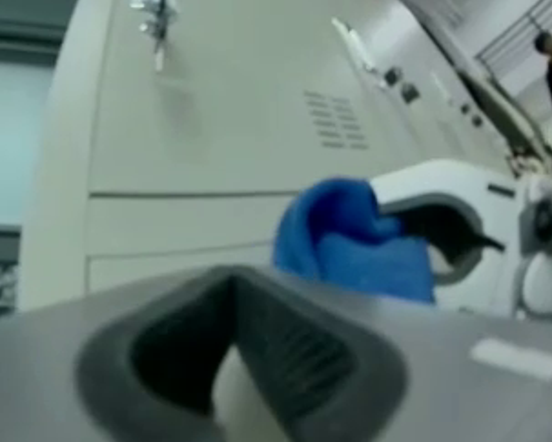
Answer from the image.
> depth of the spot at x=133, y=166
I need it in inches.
I'd say 5.4 inches.
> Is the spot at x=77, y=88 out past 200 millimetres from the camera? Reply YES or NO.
NO
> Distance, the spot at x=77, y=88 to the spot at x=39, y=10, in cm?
Estimated: 155.8 centimetres.
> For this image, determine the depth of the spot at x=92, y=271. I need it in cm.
About 11.6 centimetres.
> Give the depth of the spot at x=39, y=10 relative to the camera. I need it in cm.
Looks like 78.1 centimetres.
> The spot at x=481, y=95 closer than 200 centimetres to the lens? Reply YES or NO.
YES
